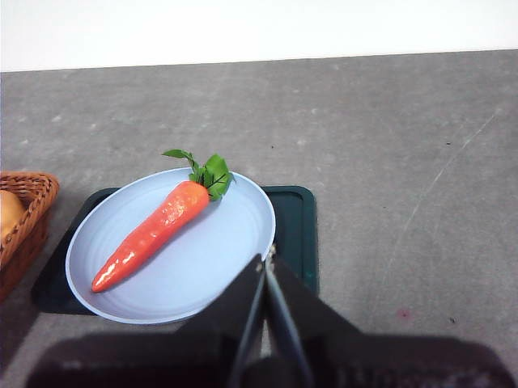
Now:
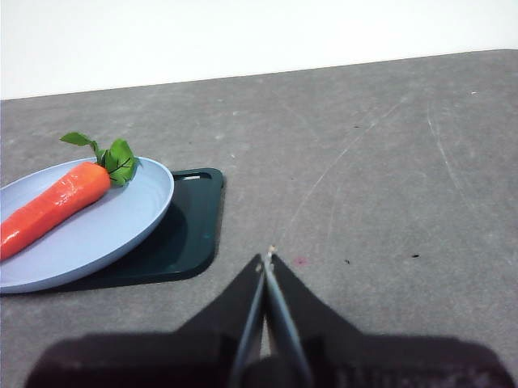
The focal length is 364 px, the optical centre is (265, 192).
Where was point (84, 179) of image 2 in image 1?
[188, 200]
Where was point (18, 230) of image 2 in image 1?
[134, 252]
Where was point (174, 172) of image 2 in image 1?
[264, 188]
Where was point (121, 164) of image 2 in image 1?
[216, 179]
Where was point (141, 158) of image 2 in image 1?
[235, 174]
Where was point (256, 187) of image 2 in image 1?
[347, 213]
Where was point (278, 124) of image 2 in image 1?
[362, 132]
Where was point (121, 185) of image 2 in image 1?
[216, 200]
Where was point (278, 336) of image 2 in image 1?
on the gripper
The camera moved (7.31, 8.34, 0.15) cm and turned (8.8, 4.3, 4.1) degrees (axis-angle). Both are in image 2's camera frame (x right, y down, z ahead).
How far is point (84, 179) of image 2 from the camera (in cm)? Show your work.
In image 1: (188, 200)
Lens distortion: small
Without the rotation = (188, 200) rotated by (-8.8, -4.3, -4.1) degrees = (160, 264)
Disparity in y = 264 - 179 = 85 px
Pixels from centre = 264 - 192 = 72 px
Depth = (focal length · move down - pixels from centre · move ahead) / disparity = (364 · 8.34 - 72 · 0.15) / 85 = (3035.76 - 10.8) / 85 = 3024.96 / 85 = 35.6 cm
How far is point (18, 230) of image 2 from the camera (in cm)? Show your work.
In image 1: (134, 252)
Lens distortion: small
Without the rotation = (134, 252) rotated by (-8.8, -4.3, -4.1) degrees = (103, 325)
Disparity in y = 325 - 230 = 95 px
Pixels from centre = 325 - 192 = 133 px
Depth = (focal length · move down - pixels from centre · move ahead) / disparity = (364 · 8.34 - 133 · 0.15) / 95 = (3035.76 - 19.95) / 95 = 3015.81 / 95 = 31.7 cm
